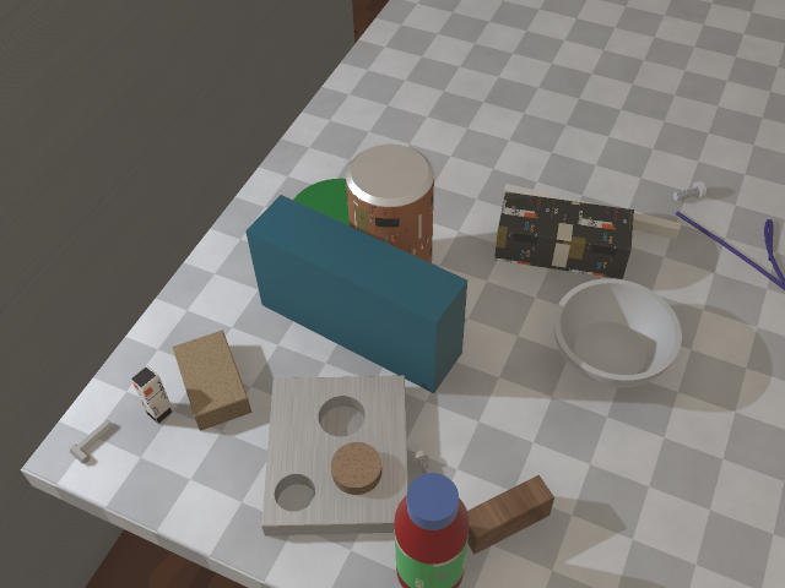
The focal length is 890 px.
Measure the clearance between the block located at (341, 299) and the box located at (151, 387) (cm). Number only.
12
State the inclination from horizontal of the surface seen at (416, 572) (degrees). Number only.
90
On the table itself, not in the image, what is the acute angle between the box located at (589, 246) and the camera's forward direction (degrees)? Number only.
76
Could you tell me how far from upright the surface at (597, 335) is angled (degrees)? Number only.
90
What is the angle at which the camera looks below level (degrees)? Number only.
52
